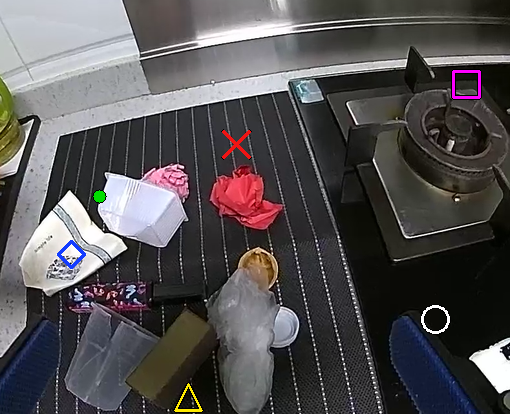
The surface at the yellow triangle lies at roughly 281 millimeters from the camera.
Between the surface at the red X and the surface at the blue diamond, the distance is 210 millimeters.
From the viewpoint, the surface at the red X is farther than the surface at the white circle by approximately 140 millimeters.
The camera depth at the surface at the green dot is 402 millimeters.
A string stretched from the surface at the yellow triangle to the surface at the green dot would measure 231 millimeters.
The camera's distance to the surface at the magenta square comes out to 452 millimeters.
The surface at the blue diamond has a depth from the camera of 335 millimeters.
